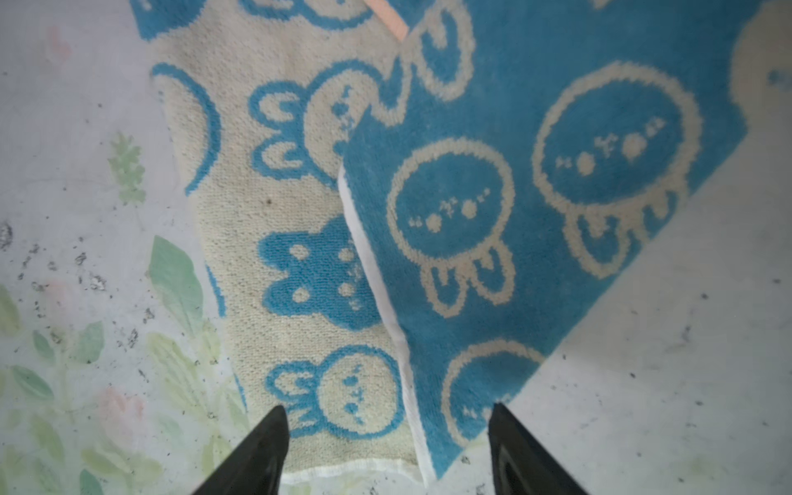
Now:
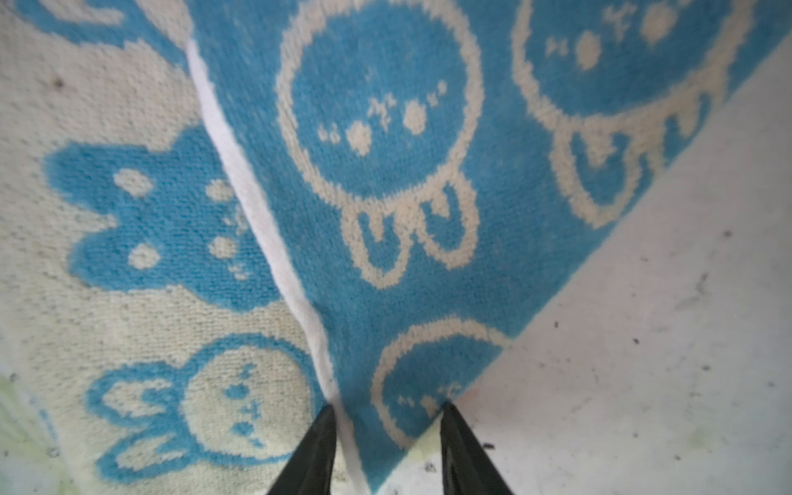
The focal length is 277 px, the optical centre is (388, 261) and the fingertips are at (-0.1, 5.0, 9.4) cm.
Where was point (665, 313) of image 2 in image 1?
[656, 355]
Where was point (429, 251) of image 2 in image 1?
[480, 292]
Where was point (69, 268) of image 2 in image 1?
[262, 302]
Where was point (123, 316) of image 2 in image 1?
[287, 331]
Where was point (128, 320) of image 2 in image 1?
[290, 334]
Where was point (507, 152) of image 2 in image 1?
[532, 227]
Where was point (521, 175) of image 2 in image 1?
[543, 242]
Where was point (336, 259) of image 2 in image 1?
[417, 296]
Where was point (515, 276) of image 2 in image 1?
[543, 311]
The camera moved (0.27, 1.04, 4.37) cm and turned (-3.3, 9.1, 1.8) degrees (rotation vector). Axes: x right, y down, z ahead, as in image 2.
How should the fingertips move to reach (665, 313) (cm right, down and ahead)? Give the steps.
Same point in image 1: (656, 355)
Lens distortion: small
With the camera's turn undone = (656, 355) rotated by (3.3, -9.1, -1.8) degrees = (581, 321)
Disparity in x = 581 - 665 = -84 px
Pixels from centre = 581 - 388 = 193 px
Depth = (focal length * move right - pixels from centre * move ahead) / disparity = (277 * 0.27 - 193 * 4.37) / (-84) = (74.79 - 843.41) / (-84) = -768.62 / (-84) = 9.2 cm
Right of the camera = (x - centre x) * depth / focal length = (665 - 388) * 9.2 / 277 = 9.2 cm
Down from the camera = (y - centre y) * depth / focal length = (313 - 261) * 9.2 / 277 = 1.7 cm
From the fingertips = (right, down, depth) - fingertips = (9.2, 1.7, 9.2) - (-0.1, 5.0, 9.4) = (9.3, -3.3, -0.2) cm
Between the fingers? no
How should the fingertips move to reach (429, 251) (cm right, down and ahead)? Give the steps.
Same point in image 1: (480, 292)
Lens distortion: small, but non-square pixels can throw off triangulation
Depth by eye: about 8.5 cm
Right of the camera = (x - centre x) * depth / focal length = (429 - 388) * 8.5 / 277 = 1.3 cm
Down from the camera = (y - centre y) * depth / focal length = (251 - 261) * 8.5 / 277 = -0.3 cm
From the fingertips = (right, down, depth) - fingertips = (1.3, -0.3, 8.5) - (-0.1, 5.0, 9.4) = (1.4, -5.3, -0.9) cm
Between the fingers? no
